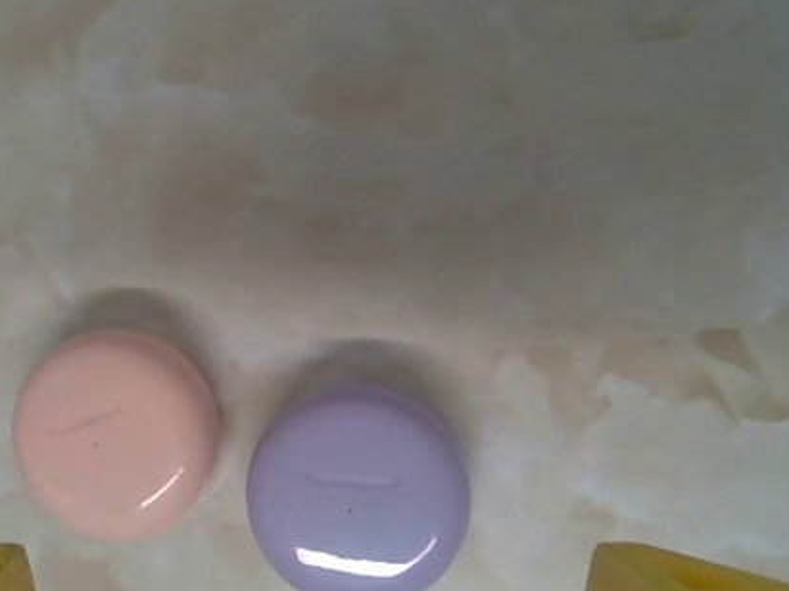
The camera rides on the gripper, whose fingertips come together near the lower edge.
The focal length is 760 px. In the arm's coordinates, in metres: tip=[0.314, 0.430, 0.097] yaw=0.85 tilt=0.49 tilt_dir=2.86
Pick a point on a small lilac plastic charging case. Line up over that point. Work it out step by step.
Small lilac plastic charging case: pixel (358, 494)
Going straight down, the gripper lands at: (377, 462)
Offset right in the picture: about -0.005 m
Offset up in the picture: about -0.007 m
Picture right, in the arm's axes = (cos(yaw), sin(yaw)) = (cos(0.85), sin(0.85)) = (0.660, 0.751)
Picture up, in the arm's axes = (-sin(yaw), cos(yaw)) = (-0.751, 0.660)
Move = offset right * picture right + offset up * picture up = -0.005 * (0.660, 0.751) + (-0.007) * (-0.751, 0.660) = (0.002, -0.008) m
Goal = tip + move = (0.314, 0.430) + (0.002, -0.008) = (0.316, 0.422) m
Length of the move = sqrt(0.002^2 + (-0.008)^2) = 0.008 m
Lined up to begin with (within 0.02 m)? 0.008 < 0.02, so yes
